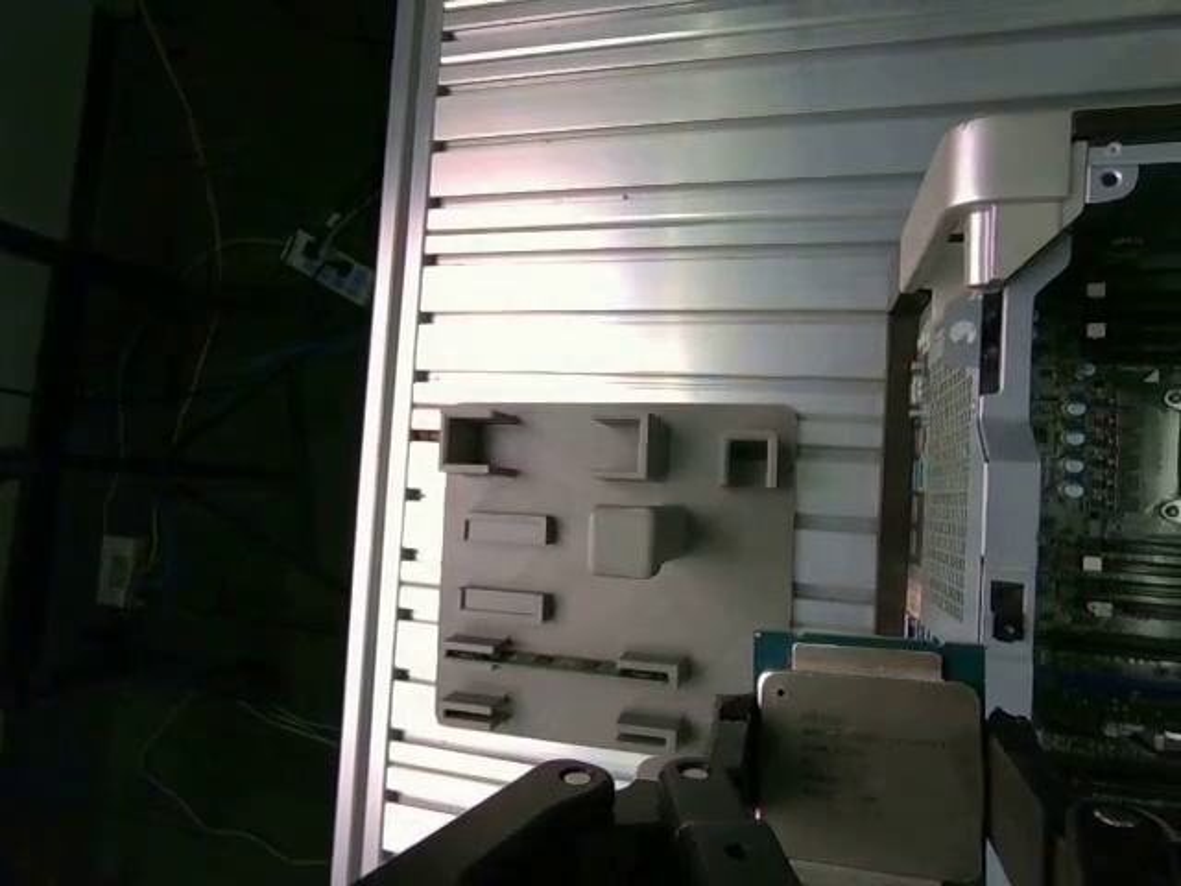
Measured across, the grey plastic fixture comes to 21 centimetres.
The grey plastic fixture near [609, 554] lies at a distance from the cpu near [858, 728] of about 15 centimetres.
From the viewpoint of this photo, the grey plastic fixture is 29 centimetres away.
